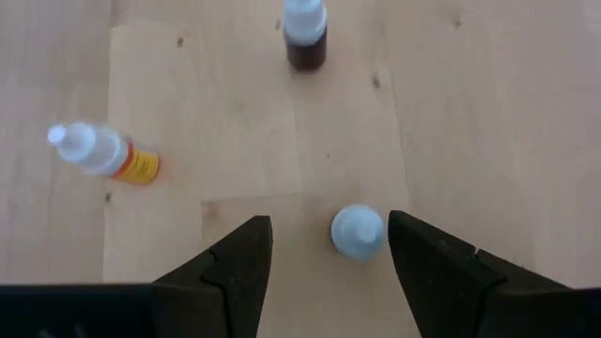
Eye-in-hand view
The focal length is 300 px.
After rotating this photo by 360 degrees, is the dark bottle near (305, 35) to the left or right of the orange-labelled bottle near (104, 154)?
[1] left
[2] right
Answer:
[2]
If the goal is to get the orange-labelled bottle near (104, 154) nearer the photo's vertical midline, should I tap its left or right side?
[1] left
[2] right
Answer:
[1]
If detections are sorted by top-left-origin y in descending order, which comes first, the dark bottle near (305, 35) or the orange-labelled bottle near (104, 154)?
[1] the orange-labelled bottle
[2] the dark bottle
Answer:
[1]
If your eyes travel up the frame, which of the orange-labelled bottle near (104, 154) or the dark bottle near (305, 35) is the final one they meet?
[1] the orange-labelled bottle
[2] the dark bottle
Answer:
[2]
